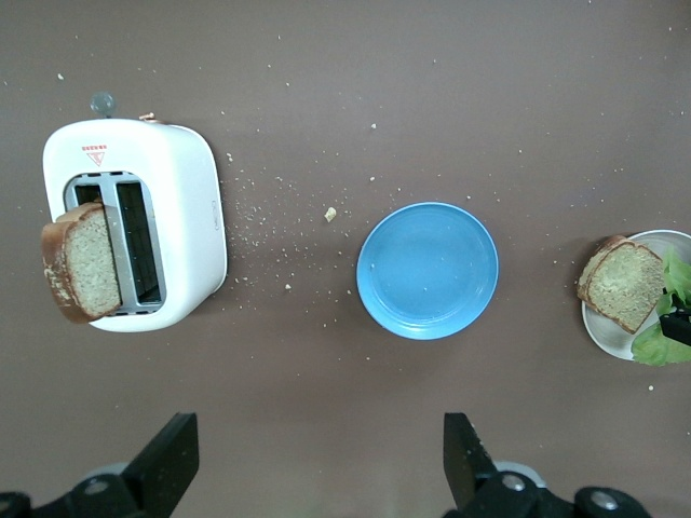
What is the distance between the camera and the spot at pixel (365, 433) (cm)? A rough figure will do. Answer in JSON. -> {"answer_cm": 67}
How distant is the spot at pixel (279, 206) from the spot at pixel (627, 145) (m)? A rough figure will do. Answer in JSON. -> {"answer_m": 0.49}
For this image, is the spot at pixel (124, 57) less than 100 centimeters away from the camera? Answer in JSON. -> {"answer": true}
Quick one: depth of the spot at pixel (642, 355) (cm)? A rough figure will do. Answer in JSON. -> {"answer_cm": 51}
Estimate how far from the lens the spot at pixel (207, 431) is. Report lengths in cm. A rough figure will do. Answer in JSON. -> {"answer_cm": 66}
